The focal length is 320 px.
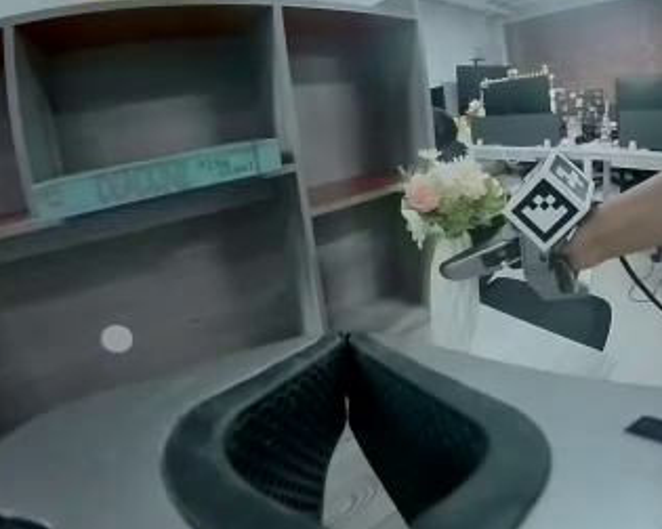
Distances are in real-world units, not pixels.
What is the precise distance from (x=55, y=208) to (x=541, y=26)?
540.4cm

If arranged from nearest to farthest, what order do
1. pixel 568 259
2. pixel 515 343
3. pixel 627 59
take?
pixel 568 259 → pixel 515 343 → pixel 627 59

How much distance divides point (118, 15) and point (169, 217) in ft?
0.889

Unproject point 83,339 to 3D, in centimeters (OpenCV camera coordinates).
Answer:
(-37.1, 13.2, 43.0)

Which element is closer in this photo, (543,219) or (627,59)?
(543,219)

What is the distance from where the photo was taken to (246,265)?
0.530 m

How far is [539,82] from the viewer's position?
68.25 inches

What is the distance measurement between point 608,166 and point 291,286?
2.603 metres

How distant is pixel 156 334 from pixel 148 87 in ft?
1.237

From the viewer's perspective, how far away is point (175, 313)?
1.622ft

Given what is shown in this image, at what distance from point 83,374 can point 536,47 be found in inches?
213.76

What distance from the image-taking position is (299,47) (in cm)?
44.3

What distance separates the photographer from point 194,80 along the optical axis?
1.280ft

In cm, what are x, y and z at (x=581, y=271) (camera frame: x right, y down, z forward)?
(29.0, 2.3, 31.9)

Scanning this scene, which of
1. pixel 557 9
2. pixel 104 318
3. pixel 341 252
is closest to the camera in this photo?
pixel 104 318

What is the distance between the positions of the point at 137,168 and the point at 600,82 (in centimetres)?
497.5

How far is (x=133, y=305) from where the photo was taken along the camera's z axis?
456 millimetres

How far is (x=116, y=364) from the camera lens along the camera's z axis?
0.468 metres

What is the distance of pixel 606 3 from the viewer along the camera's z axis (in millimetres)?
2312

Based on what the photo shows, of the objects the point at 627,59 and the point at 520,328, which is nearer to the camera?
the point at 520,328

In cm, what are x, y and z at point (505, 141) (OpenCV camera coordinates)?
(137.2, -90.4, 213.7)

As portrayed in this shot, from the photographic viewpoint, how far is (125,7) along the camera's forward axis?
8.82 inches

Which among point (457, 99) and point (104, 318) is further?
point (457, 99)
